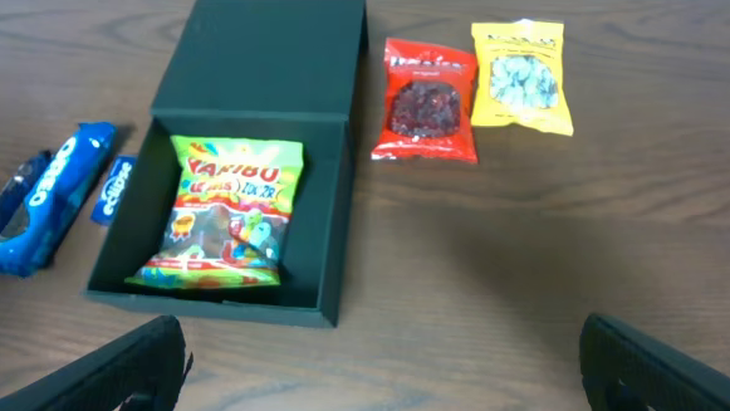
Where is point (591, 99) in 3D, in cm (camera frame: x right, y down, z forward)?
(27.0, -12.6, 47.5)

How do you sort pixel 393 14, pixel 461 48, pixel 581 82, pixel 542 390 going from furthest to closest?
pixel 393 14
pixel 461 48
pixel 581 82
pixel 542 390

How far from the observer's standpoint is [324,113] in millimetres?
389

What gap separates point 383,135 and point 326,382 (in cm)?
25.5

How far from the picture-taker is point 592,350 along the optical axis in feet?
0.290

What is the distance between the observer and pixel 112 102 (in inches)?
20.62

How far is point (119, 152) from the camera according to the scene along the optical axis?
1.602 feet

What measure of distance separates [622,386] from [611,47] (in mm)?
559

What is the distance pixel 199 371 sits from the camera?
37.8cm

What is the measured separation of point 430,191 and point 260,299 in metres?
0.205

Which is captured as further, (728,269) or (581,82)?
(581,82)

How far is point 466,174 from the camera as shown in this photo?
444 millimetres

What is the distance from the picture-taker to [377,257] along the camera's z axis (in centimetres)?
41.2

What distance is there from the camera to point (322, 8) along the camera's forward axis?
0.455m

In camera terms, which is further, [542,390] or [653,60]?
[653,60]

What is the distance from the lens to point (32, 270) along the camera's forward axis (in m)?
0.411

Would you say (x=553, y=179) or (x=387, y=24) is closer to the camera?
(x=553, y=179)

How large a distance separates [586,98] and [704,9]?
0.781 ft

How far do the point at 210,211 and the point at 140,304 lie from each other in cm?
10.7

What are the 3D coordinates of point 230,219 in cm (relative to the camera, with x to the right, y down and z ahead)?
(-13.6, 1.4, 41.8)

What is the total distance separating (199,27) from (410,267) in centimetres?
35.3

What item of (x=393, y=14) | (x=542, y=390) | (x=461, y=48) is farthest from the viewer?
(x=393, y=14)

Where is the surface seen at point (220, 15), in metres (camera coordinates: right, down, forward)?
(-0.164, -0.216, 0.462)
